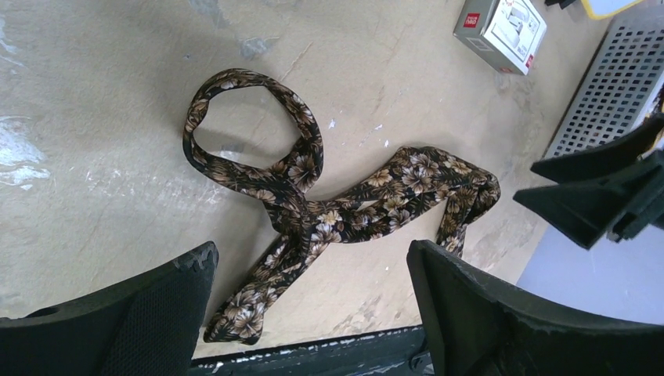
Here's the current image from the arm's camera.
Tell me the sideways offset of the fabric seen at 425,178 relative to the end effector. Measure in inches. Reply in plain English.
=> 3.6 in to the right or so.
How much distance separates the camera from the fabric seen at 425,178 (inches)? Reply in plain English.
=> Roughly 12.7 in from the viewpoint.
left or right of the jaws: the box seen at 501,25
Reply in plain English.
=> I'd say right.
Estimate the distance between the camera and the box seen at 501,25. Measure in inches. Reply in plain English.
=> It's roughly 11.9 in from the lens.
